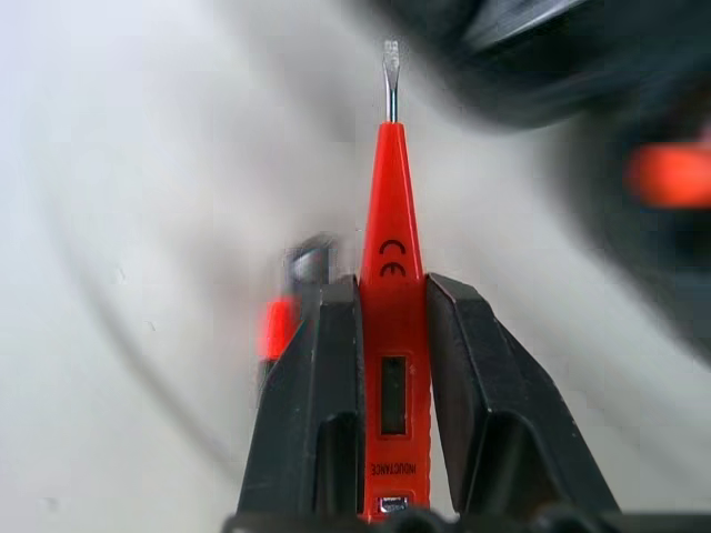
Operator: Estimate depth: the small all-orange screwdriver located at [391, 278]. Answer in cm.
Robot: ~9.4 cm
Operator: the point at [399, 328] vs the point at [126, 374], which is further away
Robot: the point at [126, 374]
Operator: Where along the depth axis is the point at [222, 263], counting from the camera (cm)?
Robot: ~15.6 cm
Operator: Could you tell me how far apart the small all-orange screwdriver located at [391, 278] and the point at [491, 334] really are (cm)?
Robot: ~2.9 cm
